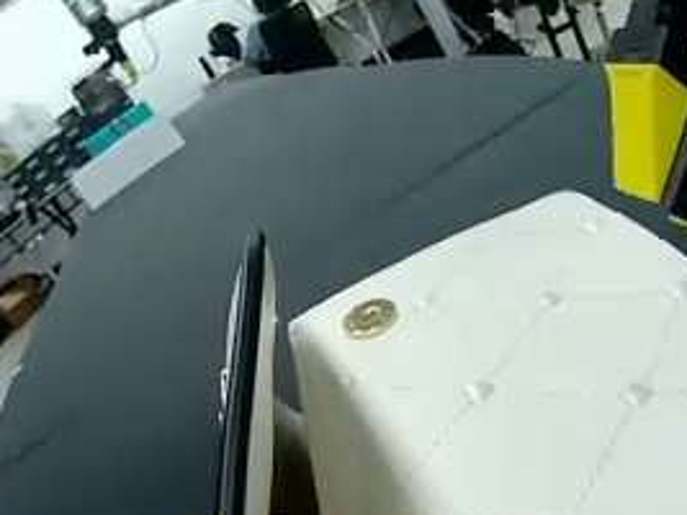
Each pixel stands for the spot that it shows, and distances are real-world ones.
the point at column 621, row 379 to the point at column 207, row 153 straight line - 104.3 cm
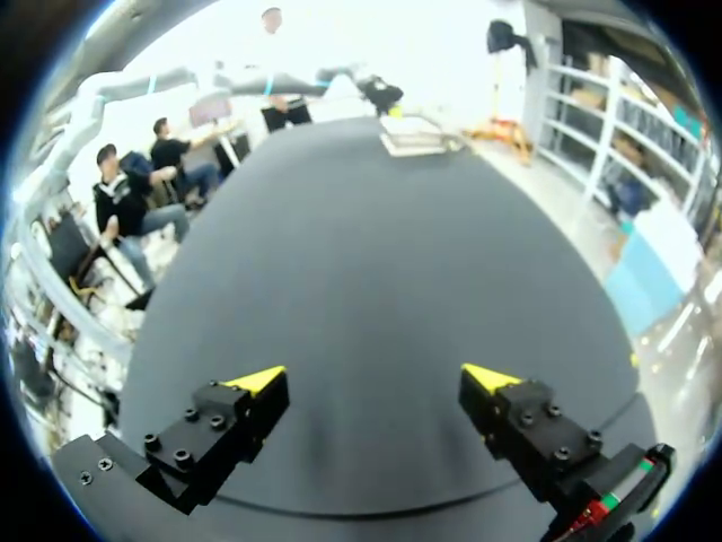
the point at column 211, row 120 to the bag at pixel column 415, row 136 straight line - 280.7 cm
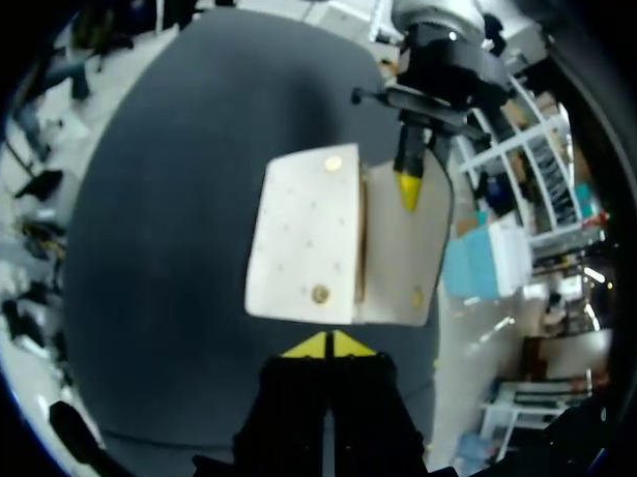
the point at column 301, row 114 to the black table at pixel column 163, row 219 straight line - 31.5 cm
